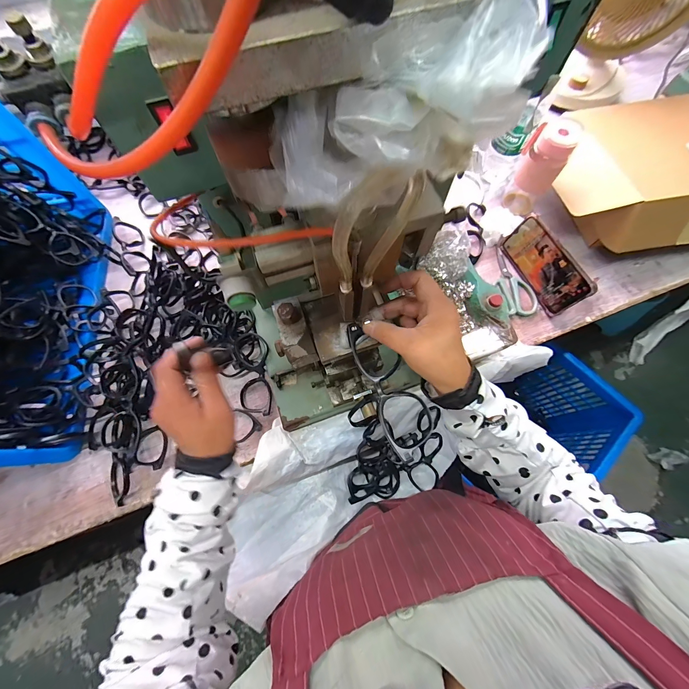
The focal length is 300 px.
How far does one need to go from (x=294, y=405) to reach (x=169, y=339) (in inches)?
9.31

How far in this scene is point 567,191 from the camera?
1.699ft

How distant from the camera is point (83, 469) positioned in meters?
0.44

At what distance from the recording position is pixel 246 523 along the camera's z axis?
493 millimetres

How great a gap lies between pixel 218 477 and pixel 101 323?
40.2cm

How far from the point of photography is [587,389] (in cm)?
86.2

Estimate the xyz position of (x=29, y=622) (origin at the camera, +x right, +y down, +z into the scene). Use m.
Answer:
(-1.023, 0.901, 0.960)

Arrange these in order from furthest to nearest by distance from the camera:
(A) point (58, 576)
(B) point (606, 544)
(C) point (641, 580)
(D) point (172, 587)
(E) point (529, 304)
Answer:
(A) point (58, 576), (E) point (529, 304), (D) point (172, 587), (B) point (606, 544), (C) point (641, 580)

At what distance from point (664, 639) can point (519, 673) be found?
7.9 cm

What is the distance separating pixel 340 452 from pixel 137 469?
11.90 inches

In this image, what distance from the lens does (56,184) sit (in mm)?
496

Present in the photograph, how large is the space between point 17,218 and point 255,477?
536 mm

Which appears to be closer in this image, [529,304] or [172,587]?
[172,587]

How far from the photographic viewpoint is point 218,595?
30.6cm

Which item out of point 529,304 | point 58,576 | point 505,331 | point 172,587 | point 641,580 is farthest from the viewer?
point 58,576

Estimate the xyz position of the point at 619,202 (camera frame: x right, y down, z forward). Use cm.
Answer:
(44.4, -22.9, 47.9)

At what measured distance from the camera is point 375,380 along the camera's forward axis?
0.29 m

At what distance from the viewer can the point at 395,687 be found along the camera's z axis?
7.16 inches

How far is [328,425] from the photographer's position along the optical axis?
0.45 meters

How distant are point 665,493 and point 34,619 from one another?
87.95 inches

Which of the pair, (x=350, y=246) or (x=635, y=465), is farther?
(x=635, y=465)

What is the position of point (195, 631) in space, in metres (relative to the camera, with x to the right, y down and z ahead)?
(-0.131, 0.253, 0.261)
